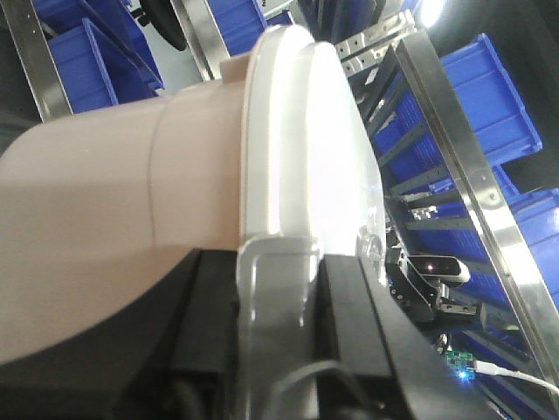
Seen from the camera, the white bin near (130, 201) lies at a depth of twelve centimetres.
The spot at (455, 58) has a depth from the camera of one hundred twelve centimetres.
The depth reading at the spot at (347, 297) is nine centimetres.
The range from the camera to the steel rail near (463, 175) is ninety-seven centimetres.
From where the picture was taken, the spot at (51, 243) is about thirteen centimetres away.
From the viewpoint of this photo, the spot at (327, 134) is twelve centimetres away.
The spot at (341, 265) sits ten centimetres from the camera.
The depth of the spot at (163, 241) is twelve centimetres.
